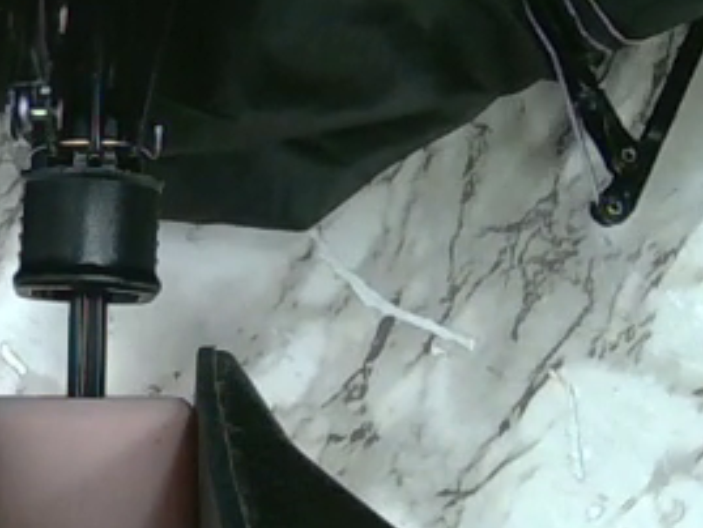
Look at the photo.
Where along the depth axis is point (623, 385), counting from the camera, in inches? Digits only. 8.3
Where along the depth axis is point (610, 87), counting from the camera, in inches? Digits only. 8.2
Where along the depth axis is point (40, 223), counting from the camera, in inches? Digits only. 5.1
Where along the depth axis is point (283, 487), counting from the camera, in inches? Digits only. 3.8
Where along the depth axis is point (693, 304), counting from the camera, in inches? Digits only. 8.4
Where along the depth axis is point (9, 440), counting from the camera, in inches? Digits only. 4.7
